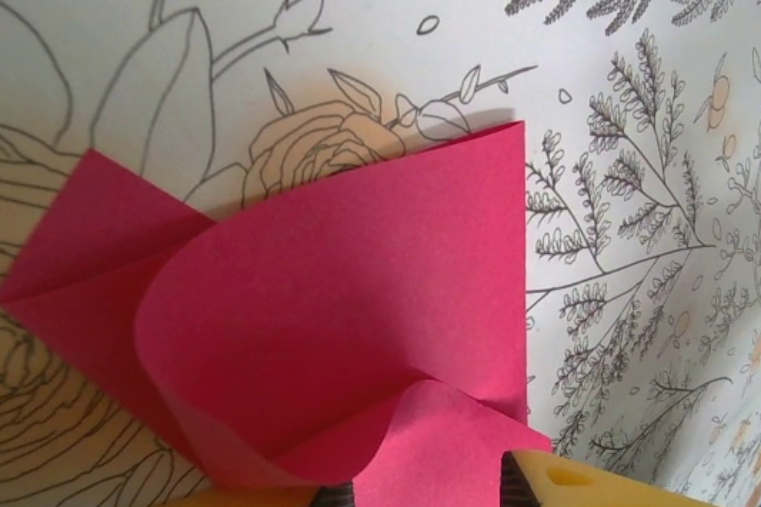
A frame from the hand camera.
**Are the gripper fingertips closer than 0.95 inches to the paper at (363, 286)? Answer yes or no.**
No.

